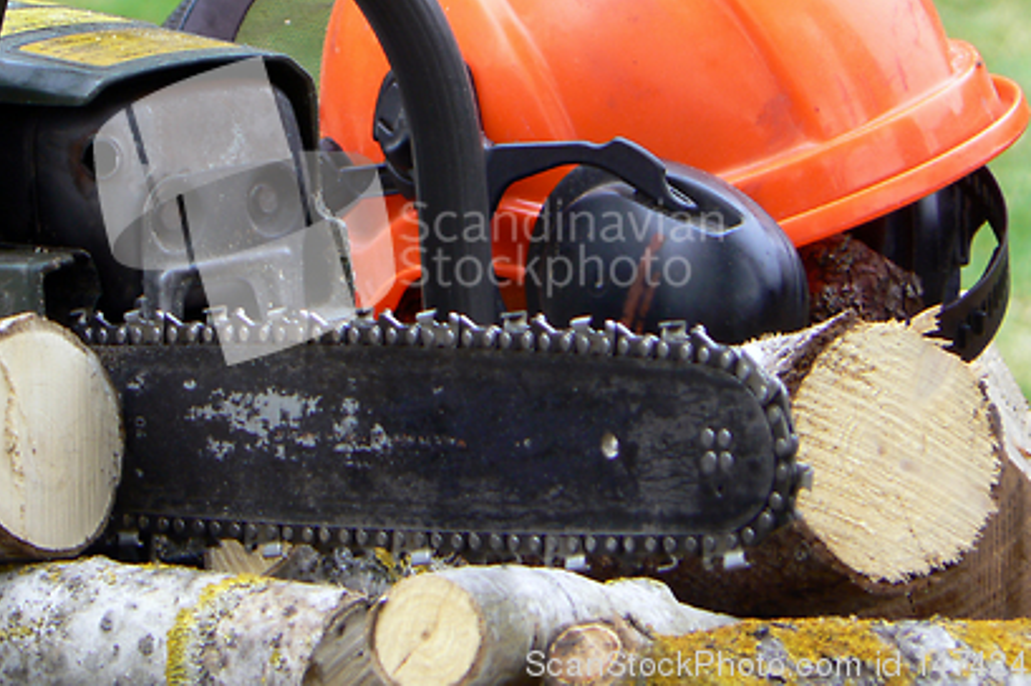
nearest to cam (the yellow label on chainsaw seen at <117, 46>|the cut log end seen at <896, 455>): the cut log end
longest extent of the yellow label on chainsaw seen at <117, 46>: 101 mm
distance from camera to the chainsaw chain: 901 mm
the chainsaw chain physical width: 104 mm
